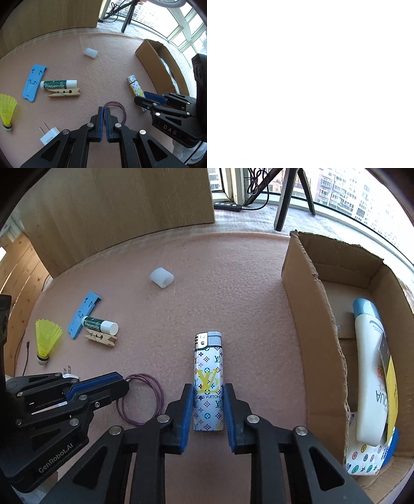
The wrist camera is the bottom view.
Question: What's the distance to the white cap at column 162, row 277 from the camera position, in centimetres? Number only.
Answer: 17.3

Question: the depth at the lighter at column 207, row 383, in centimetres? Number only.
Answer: 11.8

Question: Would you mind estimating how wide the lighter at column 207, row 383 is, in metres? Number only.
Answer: 0.022

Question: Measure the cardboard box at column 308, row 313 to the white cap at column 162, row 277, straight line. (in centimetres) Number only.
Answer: 16.0

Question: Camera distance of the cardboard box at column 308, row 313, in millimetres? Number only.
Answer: 105

